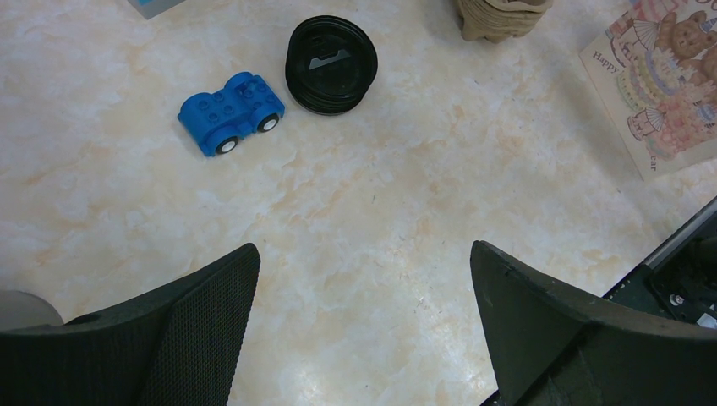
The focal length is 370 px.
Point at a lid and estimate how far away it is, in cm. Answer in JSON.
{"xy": [332, 59], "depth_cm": 38.2}
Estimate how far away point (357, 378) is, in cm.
33.7
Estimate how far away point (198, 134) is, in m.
0.342
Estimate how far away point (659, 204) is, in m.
0.488
